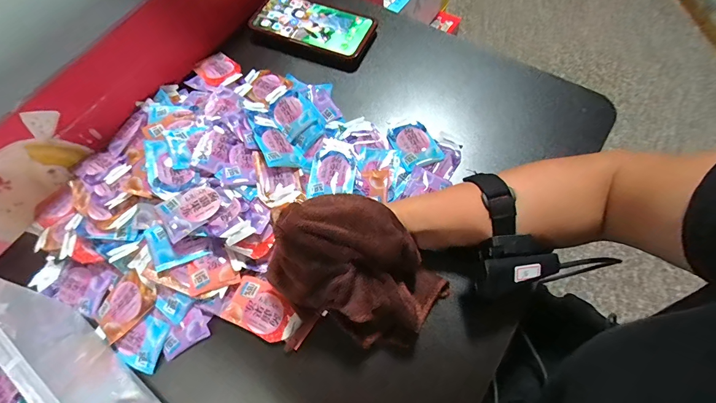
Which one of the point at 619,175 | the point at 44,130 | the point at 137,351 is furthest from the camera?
the point at 44,130

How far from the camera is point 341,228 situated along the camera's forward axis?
0.26m

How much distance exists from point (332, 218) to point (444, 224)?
0.356ft

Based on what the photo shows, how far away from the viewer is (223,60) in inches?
18.71

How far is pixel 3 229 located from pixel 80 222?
102 millimetres

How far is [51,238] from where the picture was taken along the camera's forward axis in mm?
369

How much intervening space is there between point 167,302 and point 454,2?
2.01 metres

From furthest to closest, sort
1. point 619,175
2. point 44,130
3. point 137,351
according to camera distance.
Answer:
point 44,130 → point 137,351 → point 619,175

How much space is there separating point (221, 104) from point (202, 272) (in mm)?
198

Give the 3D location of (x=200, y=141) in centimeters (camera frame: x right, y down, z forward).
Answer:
(-17.2, -6.5, 37.5)

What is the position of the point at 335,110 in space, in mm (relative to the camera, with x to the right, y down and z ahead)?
(-27, -111, 420)

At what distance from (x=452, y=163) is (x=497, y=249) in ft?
0.44

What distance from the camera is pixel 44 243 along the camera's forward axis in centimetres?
36.7

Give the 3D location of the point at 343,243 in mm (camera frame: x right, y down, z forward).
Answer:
(-11, 32, 259)

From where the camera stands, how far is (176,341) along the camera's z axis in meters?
0.33

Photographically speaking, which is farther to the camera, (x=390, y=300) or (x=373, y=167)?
(x=373, y=167)

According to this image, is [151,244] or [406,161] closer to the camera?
[151,244]

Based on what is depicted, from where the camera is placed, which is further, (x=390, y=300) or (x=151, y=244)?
(x=151, y=244)

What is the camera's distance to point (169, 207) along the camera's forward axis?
33.9 cm

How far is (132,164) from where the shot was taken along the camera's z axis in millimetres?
393

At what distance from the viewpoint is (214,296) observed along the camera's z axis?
33.9 cm

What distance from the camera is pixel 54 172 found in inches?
15.46

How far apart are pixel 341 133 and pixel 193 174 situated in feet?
0.56
